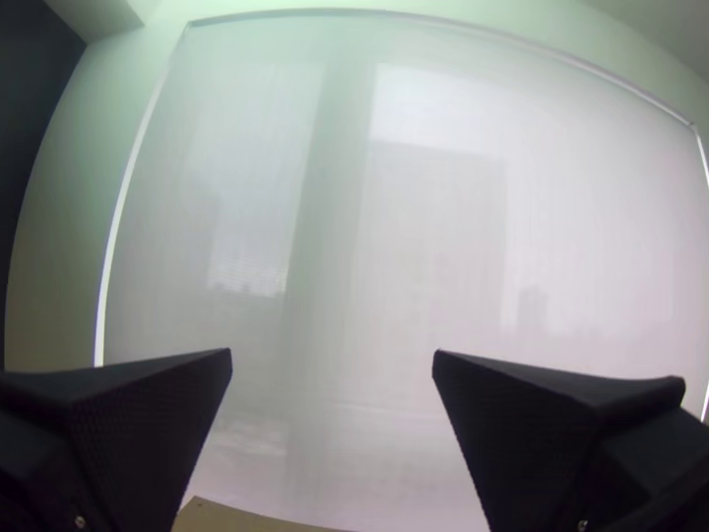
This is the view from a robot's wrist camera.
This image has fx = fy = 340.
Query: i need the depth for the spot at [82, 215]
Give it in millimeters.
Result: approximately 735 mm
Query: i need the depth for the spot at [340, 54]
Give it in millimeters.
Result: approximately 771 mm
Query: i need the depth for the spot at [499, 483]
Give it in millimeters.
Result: approximately 67 mm
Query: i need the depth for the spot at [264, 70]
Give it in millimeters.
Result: approximately 773 mm
